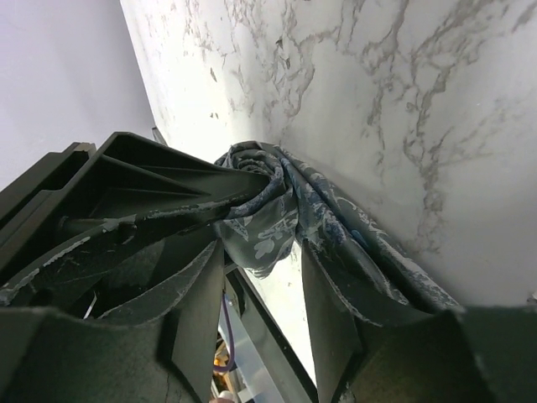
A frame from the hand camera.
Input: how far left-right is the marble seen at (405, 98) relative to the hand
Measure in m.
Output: right 0.041 meters
